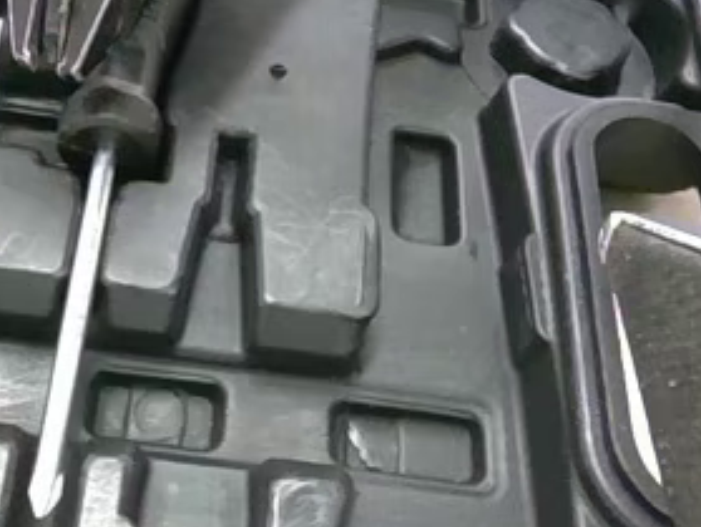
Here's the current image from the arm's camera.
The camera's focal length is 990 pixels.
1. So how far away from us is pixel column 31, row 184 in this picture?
16 cm
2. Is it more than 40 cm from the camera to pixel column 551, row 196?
No
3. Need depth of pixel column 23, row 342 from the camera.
16 cm
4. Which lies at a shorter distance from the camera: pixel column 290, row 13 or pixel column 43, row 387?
Pixel column 43, row 387
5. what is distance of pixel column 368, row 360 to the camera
17 cm
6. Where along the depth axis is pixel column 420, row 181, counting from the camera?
20 cm
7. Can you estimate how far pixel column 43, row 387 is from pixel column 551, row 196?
10 cm
